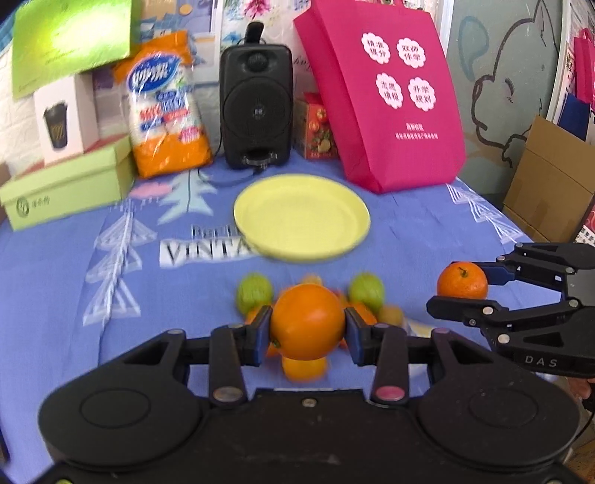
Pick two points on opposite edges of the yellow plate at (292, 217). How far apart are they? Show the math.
Actual size ≈ 18.2 cm
Edge pixels: (234, 218), (369, 218)
Size in the image = 369 - 234 = 135 px
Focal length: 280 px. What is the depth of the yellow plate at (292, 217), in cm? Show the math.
Distance = focal length * actual size / size in the image = 280 * 18.2 / 135 = 37.7 cm
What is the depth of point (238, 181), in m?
0.45
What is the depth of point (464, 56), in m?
0.58
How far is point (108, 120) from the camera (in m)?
0.42
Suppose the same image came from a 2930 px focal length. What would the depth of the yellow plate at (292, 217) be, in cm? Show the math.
Distance = focal length * actual size / size in the image = 2930 * 18.2 / 135 = 395.0 cm
